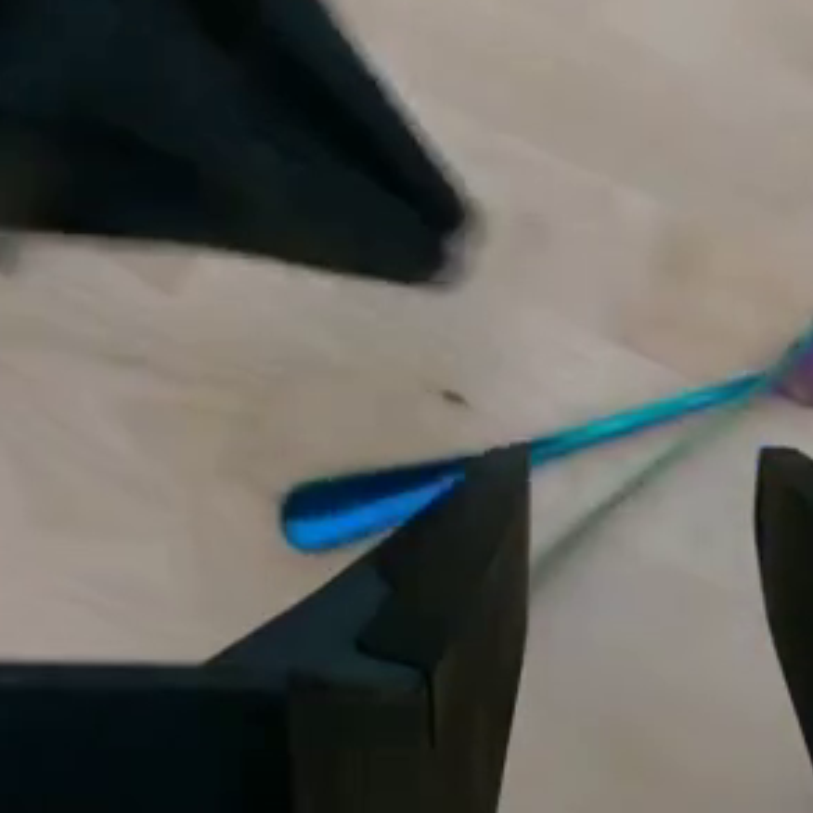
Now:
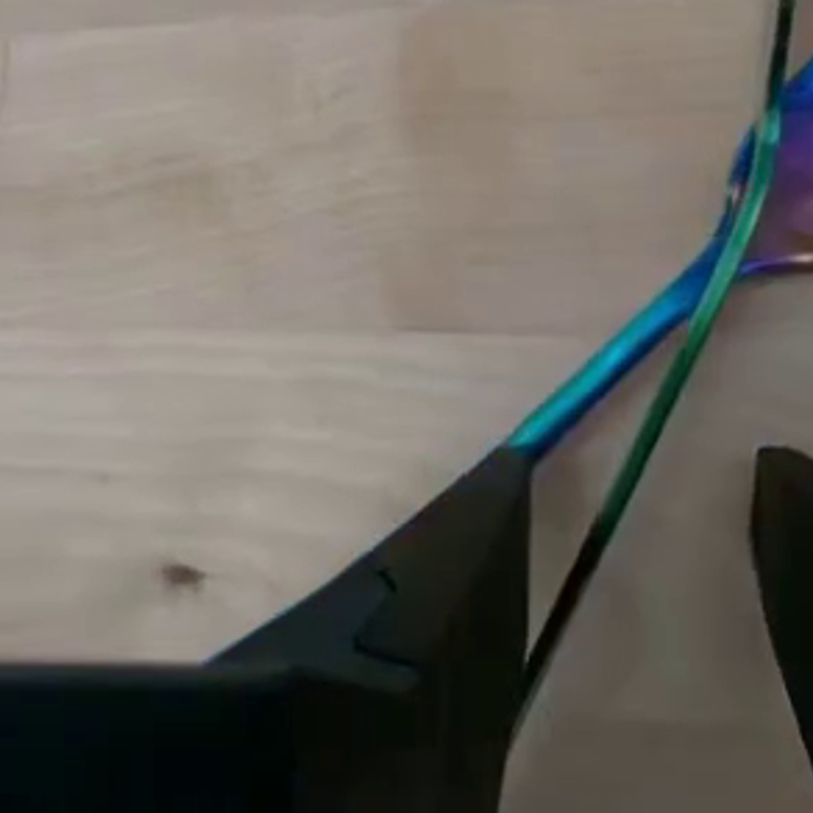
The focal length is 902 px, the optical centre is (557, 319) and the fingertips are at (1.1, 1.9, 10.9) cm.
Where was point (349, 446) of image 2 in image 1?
[563, 380]
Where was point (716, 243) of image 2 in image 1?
[769, 372]
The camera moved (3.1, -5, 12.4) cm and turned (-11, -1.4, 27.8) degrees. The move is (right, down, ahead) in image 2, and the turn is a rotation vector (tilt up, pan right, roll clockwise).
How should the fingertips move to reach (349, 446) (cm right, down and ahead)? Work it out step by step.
In image 1: (563, 380)
Lens distortion: small
Without the rotation = (563, 380) rotated by (11, 1.4, -27.8) degrees = (571, 198)
Shift in y = 198 - 446 = -248 px
Pixels from centre = 198 - 319 = -121 px
Depth = (focal length * move down - pixels from centre * move ahead) / shift = (902 * (-5) - (-121) * 12.4) / (-248) = (-4510 - (-1500.4)) / (-248) = -3009.6 / (-248) = 12.1 cm
Right of the camera = (x - centre x) * depth / focal length = (349 - 557) * 12.1 / 902 = -2.8 cm
Down from the camera = (y - centre y) * depth / focal length = (446 - 319) * 12.1 / 902 = 1.7 cm
From the fingertips = (right, down, depth) - fingertips = (-2.8, 1.7, 12.1) - (1.1, 1.9, 10.9) = (-3.9, -0.2, 1.2) cm
Would closing now pinch that exact spot? maybe
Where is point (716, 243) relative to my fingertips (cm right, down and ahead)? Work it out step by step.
In image 1: (769, 372)
Lens distortion: small
Without the rotation = (769, 372) rotated by (11, 1.4, -27.8) degrees = (754, 91)
Shift in y = 91 - 243 = -152 px
Pixels from centre = 91 - 319 = -228 px
Depth = (focal length * move down - pixels from centre * move ahead) / shift = (902 * (-5) - (-228) * 12.4) / (-152) = (-4510 - (-2827.2)) / (-152) = -1682.8 / (-152) = 11.1 cm
Right of the camera = (x - centre x) * depth / focal length = (716 - 557) * 11.1 / 902 = 2.0 cm
Down from the camera = (y - centre y) * depth / focal length = (243 - 319) * 11.1 / 902 = -0.9 cm
From the fingertips = (right, down, depth) - fingertips = (2.0, -0.9, 11.1) - (1.1, 1.9, 10.9) = (0.9, -2.8, 0.2) cm
Would closing now pinch that exact spot? no
